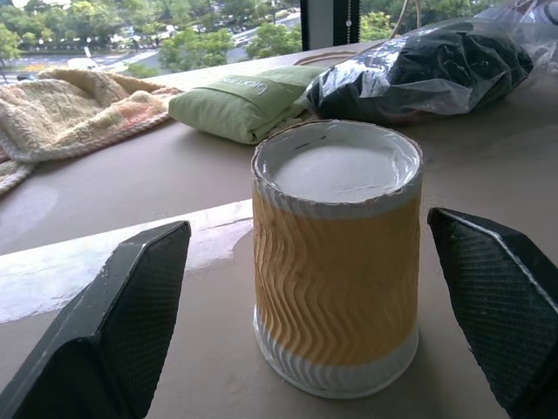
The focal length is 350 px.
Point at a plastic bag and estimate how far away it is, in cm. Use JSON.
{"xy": [446, 69], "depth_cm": 25.9}
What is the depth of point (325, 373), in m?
0.11
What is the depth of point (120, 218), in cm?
22.4
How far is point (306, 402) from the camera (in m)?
0.12
